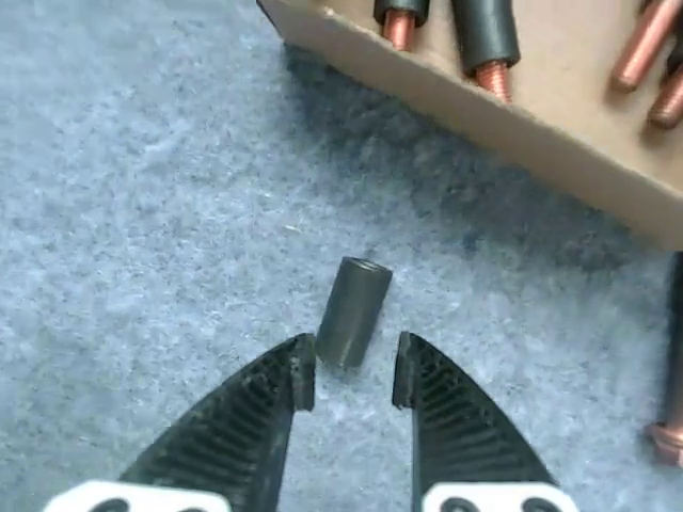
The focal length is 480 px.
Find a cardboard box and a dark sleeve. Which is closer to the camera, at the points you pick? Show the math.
Cardboard box: pixel (501, 123), depth ≈ 12.8 cm
Dark sleeve: pixel (352, 312), depth ≈ 15.6 cm
Compare the depths: 12.8 < 15.6
Closer: cardboard box
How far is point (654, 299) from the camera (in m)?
0.16
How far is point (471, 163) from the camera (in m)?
0.16
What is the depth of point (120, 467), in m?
0.19
